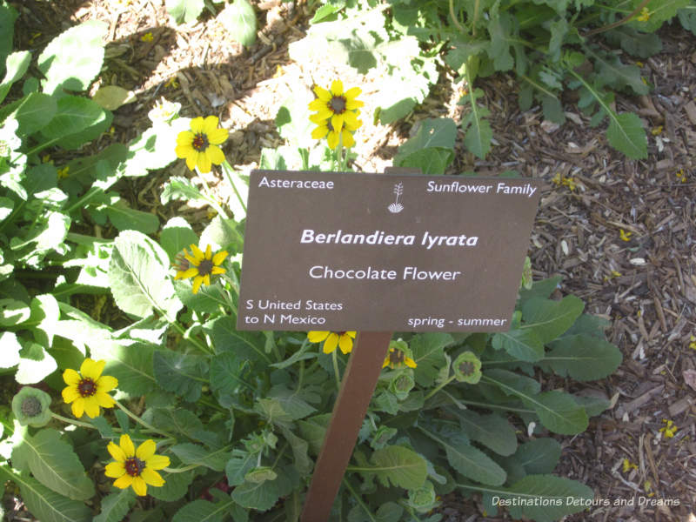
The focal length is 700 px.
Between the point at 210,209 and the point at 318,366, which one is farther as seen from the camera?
the point at 210,209

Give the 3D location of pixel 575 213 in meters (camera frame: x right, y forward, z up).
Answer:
(0.94, 2.91, 0.20)

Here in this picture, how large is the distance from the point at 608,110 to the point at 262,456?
2.00 metres

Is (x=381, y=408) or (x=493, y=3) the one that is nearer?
(x=381, y=408)

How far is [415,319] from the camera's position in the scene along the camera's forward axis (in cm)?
152

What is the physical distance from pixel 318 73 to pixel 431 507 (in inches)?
78.3

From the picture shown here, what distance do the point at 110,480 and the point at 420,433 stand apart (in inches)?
41.9

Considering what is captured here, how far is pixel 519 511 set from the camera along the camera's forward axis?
2.25 metres

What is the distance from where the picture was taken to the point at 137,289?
2.40 meters

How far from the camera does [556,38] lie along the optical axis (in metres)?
2.82

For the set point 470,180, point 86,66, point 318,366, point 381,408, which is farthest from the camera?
point 86,66

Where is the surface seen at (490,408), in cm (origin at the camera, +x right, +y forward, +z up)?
(51, 253, -53)

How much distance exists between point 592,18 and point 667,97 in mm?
488

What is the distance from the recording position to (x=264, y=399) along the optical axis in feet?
6.48

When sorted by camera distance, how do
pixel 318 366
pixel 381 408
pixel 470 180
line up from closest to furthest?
1. pixel 470 180
2. pixel 381 408
3. pixel 318 366

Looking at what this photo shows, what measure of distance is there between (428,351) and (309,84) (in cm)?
151

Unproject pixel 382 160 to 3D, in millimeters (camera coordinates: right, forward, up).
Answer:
(147, 3008, 430)

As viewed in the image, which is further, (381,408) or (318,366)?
(318,366)

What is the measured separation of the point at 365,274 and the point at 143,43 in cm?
236

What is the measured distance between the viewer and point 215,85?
3.20m

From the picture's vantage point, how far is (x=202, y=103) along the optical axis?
316 cm

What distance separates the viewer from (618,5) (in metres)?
3.07

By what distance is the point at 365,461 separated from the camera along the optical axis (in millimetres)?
2141
